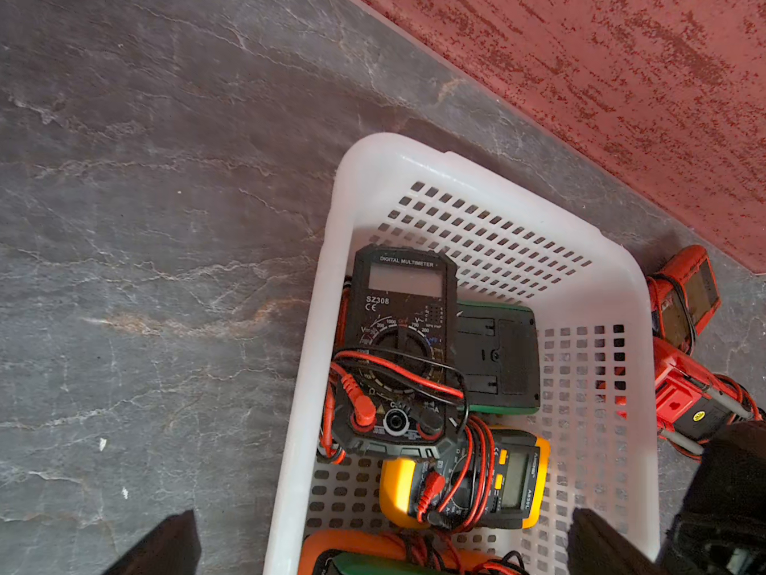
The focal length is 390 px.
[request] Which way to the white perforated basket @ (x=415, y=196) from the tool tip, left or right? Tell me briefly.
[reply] Hmm, right.
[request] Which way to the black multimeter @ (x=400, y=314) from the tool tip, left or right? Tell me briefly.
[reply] Hmm, right.
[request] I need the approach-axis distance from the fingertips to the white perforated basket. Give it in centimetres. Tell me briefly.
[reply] Around 18.0 cm to go.
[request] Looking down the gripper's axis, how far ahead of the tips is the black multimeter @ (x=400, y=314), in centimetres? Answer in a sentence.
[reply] I'd say 13.6 cm.
